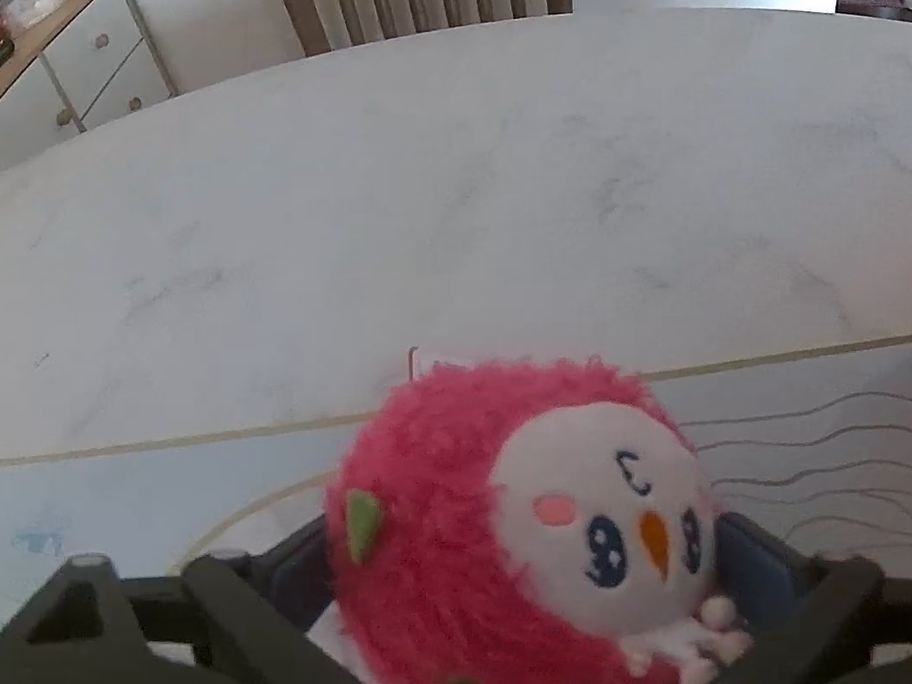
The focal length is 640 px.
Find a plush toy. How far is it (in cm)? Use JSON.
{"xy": [520, 521], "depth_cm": 11.7}
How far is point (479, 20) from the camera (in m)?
0.902
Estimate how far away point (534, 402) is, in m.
0.134
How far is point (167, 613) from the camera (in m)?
0.082
